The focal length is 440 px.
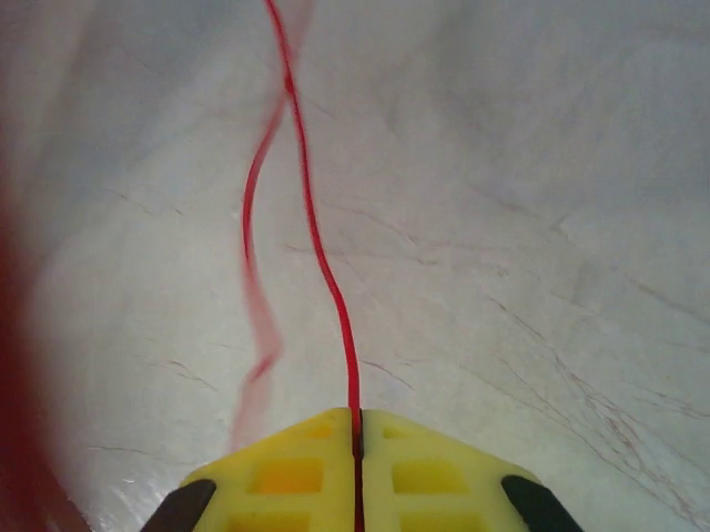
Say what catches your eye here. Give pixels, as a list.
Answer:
- red cable (322, 261)

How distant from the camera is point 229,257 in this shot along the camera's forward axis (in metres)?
0.175

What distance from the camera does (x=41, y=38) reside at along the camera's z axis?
328 millimetres

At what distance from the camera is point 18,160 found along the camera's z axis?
0.320 meters

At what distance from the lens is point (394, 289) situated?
5.17 inches

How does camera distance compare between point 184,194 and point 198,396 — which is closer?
point 198,396

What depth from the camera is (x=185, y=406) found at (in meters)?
0.177

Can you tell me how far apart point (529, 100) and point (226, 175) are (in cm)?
12.0

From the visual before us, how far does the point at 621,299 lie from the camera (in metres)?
0.098

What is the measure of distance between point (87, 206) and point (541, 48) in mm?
244

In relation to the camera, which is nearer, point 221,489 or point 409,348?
point 221,489

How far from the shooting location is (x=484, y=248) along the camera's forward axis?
0.118m

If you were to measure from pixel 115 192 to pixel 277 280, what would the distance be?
133 mm

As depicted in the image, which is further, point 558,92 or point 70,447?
point 70,447

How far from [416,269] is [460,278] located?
0.54 inches

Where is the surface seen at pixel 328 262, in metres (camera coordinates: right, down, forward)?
(-0.007, -0.002, 0.147)

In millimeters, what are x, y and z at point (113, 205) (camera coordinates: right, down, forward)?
(-127, -33, 233)

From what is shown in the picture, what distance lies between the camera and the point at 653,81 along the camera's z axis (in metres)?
0.101
